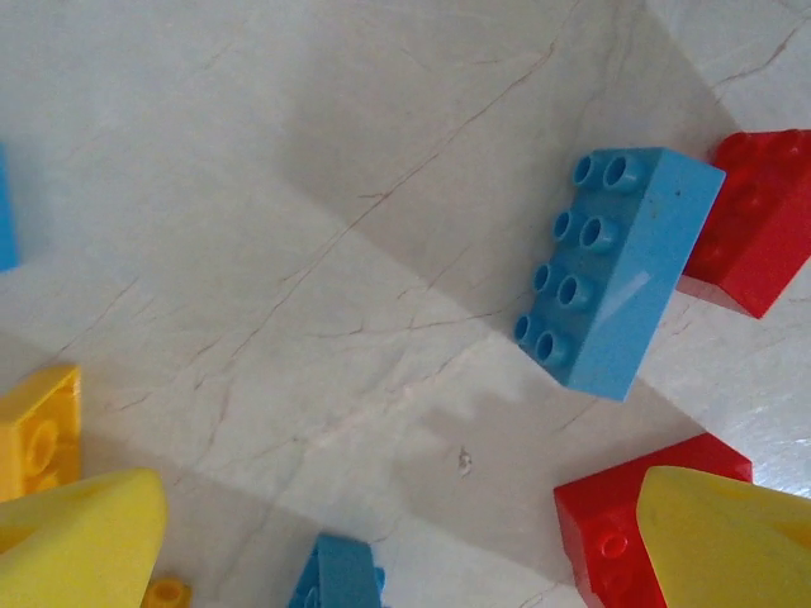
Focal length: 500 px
Is the blue brick at (621, 271) left or right of the robot hand?
Right
The blue brick at (621, 271): how far in front of the fingers, along the direction the hand points?
4.5 centimetres
Up or down, and how much, to bring the fingers in line with the blue brick at (621, 271) in the wrist camera picture?
2.6 centimetres up
